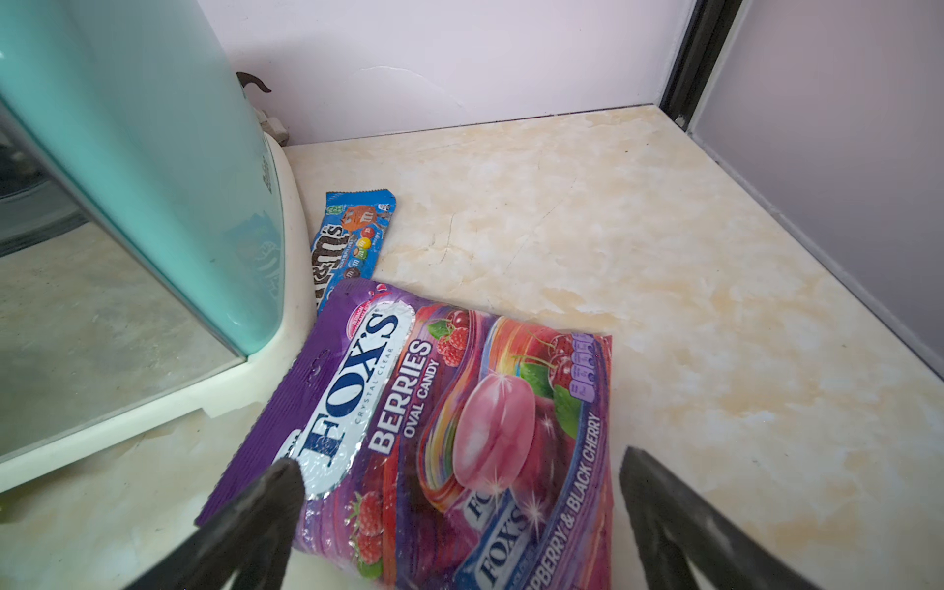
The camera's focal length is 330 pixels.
Prompt: wrist camera vertical offset from the gripper's centerline to the mint toaster at (153, 178)
Response: 3 inches up

Prompt: What's the depth of the mint toaster at (153, 178) in this frame?
Response: ~4 inches

Prompt: How far sideways must you move the gripper to be aligned with the mint toaster at (153, 178)?
Response: 4 inches left

